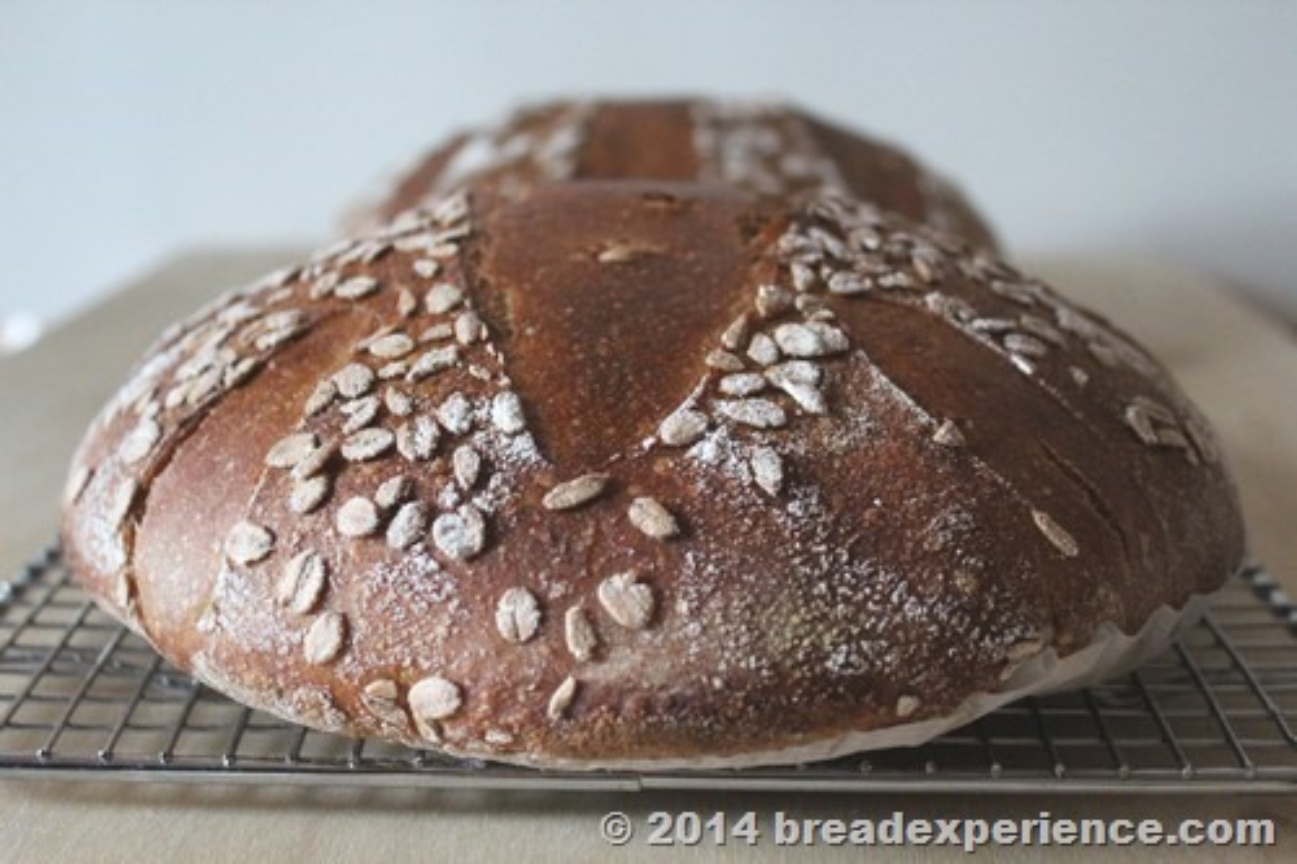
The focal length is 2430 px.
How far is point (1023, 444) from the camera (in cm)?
51.2
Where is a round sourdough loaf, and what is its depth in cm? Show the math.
Location: (647, 483)
Edge pixels: (66, 504), (1217, 473)
Size in pixels = sqrt((1217 - 66)**2 + (504 - 473)**2) = 1151 px
Actual size ~ 24.0 cm
Distance = focal length * actual size / size in pixels = 2430 * 24.0 / 1151 = 50.7 cm
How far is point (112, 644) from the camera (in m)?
0.558
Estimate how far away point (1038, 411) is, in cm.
52.3
